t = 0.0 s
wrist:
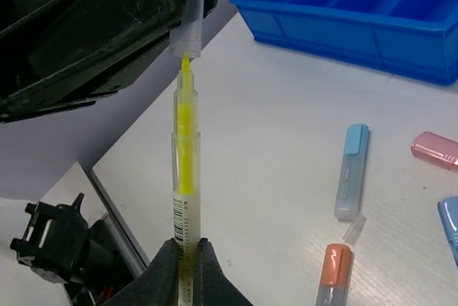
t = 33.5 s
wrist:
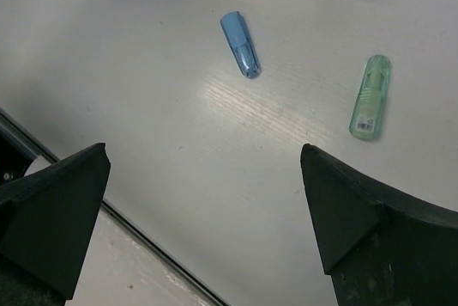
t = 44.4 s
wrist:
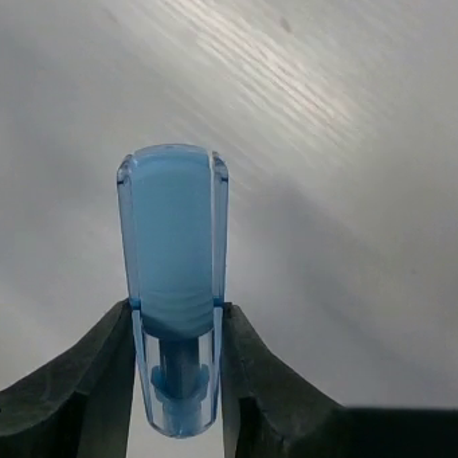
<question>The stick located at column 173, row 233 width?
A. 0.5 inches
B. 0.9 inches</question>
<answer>B.</answer>
